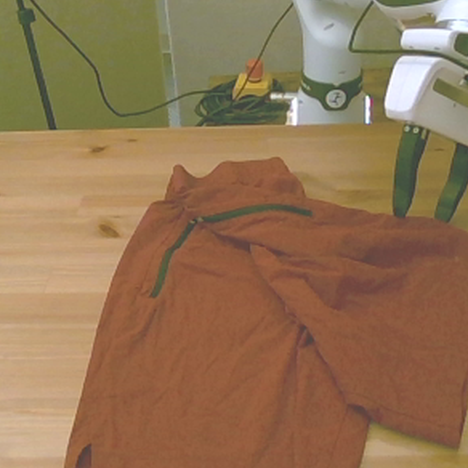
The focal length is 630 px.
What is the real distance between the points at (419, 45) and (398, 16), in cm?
9.7
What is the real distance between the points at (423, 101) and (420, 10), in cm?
13.4
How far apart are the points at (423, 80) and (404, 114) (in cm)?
3.9
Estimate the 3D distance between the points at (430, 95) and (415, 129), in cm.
3.9
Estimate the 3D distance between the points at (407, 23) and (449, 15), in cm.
7.3
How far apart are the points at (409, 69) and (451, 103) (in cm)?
6.9
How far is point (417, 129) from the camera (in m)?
0.67
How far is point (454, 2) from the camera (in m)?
0.69
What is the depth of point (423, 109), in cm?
65.7
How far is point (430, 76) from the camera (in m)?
0.64
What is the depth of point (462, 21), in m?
0.68
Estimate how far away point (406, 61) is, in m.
0.66
